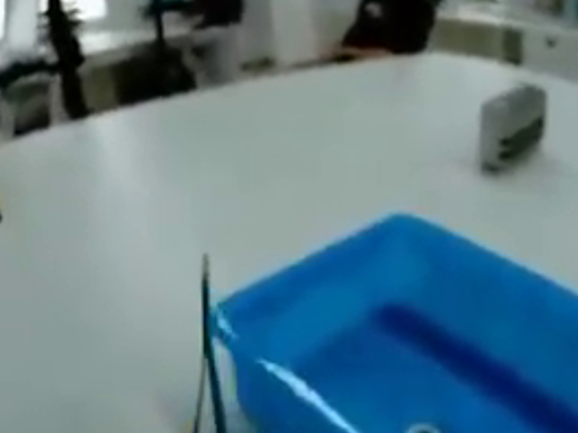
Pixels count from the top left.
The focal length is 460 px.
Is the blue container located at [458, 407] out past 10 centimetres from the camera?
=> Yep.
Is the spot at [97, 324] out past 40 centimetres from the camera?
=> Nope.
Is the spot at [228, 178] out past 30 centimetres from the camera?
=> Yep.
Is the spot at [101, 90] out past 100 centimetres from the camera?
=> Yep.
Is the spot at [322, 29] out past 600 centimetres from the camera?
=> Nope.
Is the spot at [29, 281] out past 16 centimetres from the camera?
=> Yep.
